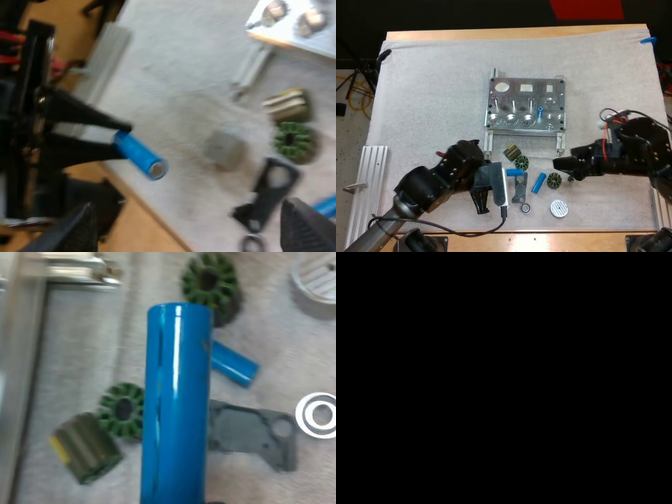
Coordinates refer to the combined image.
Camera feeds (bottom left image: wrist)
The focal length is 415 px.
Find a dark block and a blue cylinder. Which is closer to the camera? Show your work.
Dark block: at (85, 450), depth ≈ 28.8 cm
Blue cylinder: at (178, 428), depth ≈ 8.2 cm
Comparison: 8.2 < 28.8
Closer: blue cylinder
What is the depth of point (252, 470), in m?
0.286
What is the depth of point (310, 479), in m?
0.275
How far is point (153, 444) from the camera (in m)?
0.084
